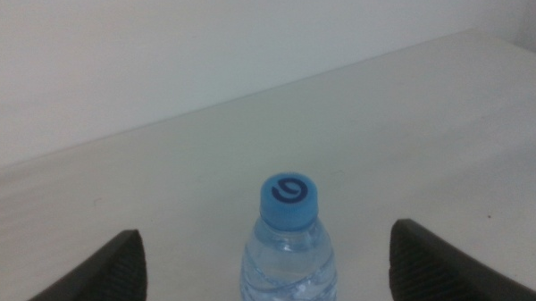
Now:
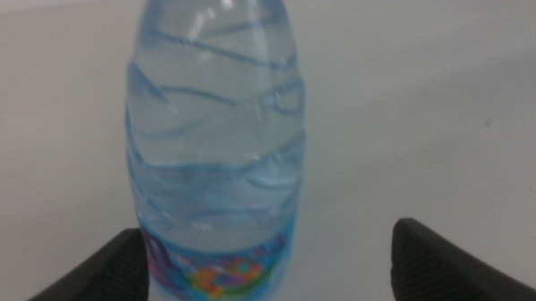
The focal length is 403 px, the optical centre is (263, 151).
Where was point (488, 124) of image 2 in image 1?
[499, 210]
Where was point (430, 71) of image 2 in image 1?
[453, 157]
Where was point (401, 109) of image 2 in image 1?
[427, 199]
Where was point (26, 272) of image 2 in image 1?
out of view
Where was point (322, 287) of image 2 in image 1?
out of view
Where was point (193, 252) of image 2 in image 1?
out of view
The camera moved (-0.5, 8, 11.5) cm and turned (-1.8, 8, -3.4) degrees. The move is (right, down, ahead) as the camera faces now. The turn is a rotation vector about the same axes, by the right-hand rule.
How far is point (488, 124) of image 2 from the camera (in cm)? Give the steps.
Same point in image 1: (499, 210)
Lens distortion: small
Without the rotation = (499, 210) rotated by (1.8, -8, 3.4) degrees = (425, 205)
Disparity in y = 205 - 124 = 81 px
Pixels from centre = 205 - 151 = 54 px
Depth = (focal length * move down - pixels from centre * move ahead) / disparity = (403 * 8 - 54 * 11.5) / 81 = (3224 - 621) / 81 = 2603 / 81 = 32.1 cm
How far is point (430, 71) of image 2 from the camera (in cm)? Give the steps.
Same point in image 1: (453, 157)
Lens distortion: small
Without the rotation = (453, 157) rotated by (1.8, -8, 3.4) degrees = (388, 153)
Disparity in y = 153 - 71 = 82 px
Pixels from centre = 153 - 151 = 2 px
Depth = (focal length * move down - pixels from centre * move ahead) / disparity = (403 * 8 - 2 * 11.5) / 82 = (3224 - 23) / 82 = 3201 / 82 = 39.0 cm
